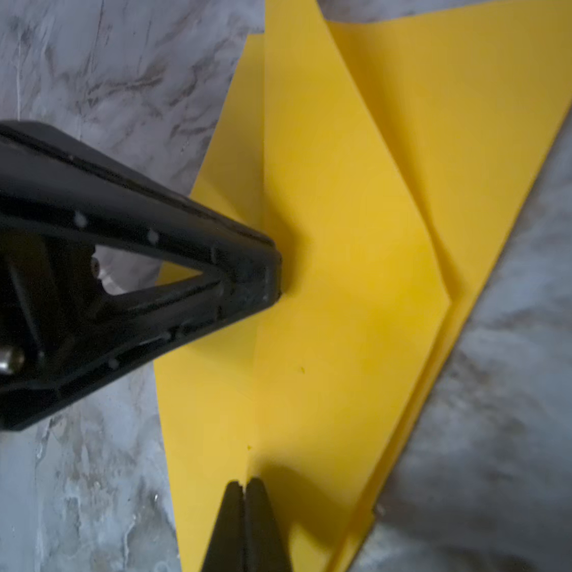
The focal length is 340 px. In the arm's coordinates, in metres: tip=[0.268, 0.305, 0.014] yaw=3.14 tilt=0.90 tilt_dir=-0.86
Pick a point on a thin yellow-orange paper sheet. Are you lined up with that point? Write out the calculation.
Thin yellow-orange paper sheet: pixel (298, 410)
Going straight down, the gripper lands at: (253, 493)
Error right in the image ≈ 0.017 m
Error up in the image ≈ 0.023 m
Image right, in the arm's axes = (cos(yaw), sin(yaw)) = (cos(3.14), sin(3.14)) = (-1.000, 0.002)
Image up, in the arm's axes = (-sin(yaw), cos(yaw)) = (-0.002, -1.000)
Move = error right × image right + error up × image up = 0.017 × (-1.000, 0.002) + 0.023 × (-0.002, -1.000) = (-0.017, -0.023) m
Goal = tip + move = (0.268, 0.305) + (-0.017, -0.023) = (0.251, 0.282) m
Distance to move = √((-0.017)² + (-0.023)²) = 0.029 m
Lined up (within 0.02 m)? 0.029 ≥ 0.02, so no
